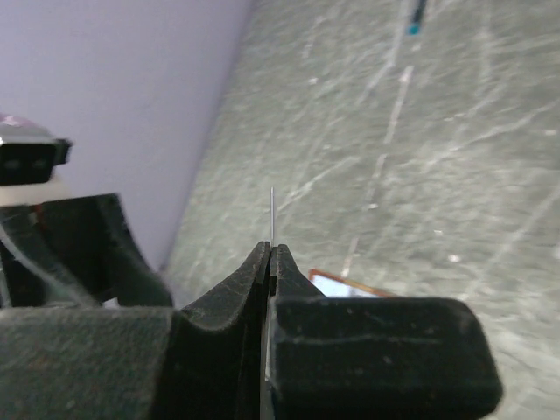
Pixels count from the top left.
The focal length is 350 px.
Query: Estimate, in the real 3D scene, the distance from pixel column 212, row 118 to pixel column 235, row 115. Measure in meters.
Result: ~0.115 m
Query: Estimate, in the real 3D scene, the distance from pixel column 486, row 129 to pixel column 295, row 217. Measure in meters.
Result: ~0.264 m
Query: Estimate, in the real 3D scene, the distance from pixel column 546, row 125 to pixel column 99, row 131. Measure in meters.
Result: ~0.729 m
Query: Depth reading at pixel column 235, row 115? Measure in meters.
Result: About 0.736 m from the camera.
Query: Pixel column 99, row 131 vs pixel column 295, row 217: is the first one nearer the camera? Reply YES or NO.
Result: NO
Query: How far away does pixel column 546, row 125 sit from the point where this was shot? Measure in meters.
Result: 0.286 m, roughly.
